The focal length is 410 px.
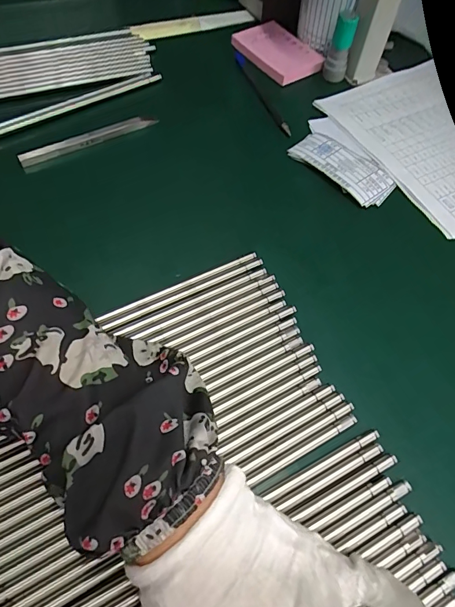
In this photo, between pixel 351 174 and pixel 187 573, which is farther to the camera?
pixel 351 174

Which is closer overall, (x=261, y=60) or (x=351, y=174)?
(x=351, y=174)

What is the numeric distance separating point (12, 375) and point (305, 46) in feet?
1.61

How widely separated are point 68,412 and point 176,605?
0.10 metres

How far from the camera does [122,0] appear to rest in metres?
0.58

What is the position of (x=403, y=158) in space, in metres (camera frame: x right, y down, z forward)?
(0.174, -0.143, 0.404)

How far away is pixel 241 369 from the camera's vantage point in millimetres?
283

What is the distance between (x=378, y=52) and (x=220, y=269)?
0.33 metres

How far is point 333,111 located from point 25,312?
0.39 meters

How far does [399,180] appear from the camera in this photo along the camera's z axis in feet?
1.28

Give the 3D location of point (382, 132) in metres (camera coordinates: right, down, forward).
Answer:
(0.161, -0.178, 0.424)

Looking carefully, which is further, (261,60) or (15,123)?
(261,60)

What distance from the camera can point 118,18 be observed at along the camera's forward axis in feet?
1.92

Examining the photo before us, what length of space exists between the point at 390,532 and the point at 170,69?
489mm

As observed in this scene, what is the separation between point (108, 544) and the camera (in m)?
0.17

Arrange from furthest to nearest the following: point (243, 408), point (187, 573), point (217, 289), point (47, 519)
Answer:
point (217, 289)
point (243, 408)
point (47, 519)
point (187, 573)

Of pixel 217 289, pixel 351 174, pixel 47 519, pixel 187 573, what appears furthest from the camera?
pixel 351 174

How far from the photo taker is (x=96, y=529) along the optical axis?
171 mm

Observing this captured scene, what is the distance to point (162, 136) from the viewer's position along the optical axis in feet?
1.36

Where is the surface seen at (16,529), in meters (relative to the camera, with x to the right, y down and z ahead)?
(-0.117, 0.125, 0.226)

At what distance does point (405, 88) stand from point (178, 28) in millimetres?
280

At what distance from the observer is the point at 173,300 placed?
1.005ft

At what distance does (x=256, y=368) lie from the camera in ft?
0.93
